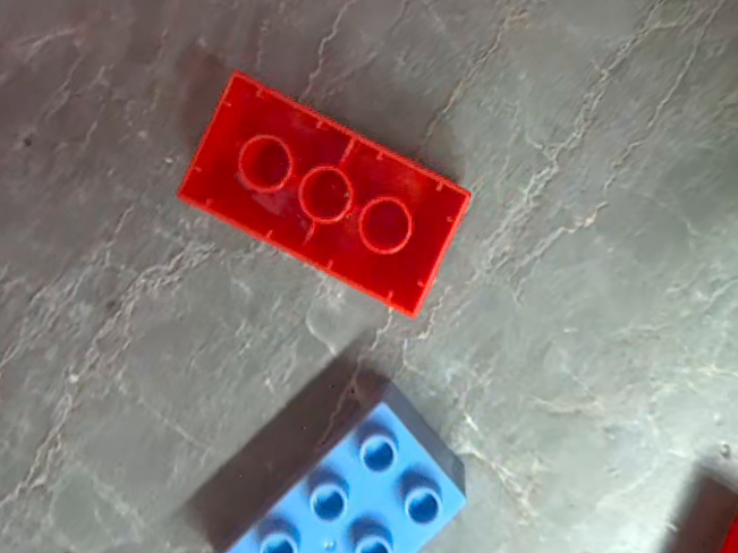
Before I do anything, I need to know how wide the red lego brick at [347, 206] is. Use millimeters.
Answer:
31 millimeters.
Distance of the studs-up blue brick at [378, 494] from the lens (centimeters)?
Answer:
18.8 centimeters.
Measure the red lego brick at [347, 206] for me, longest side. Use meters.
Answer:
0.063 meters.
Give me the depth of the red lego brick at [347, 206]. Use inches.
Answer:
7.3 inches.
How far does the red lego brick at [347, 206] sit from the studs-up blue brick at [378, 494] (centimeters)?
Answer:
6.7 centimeters.
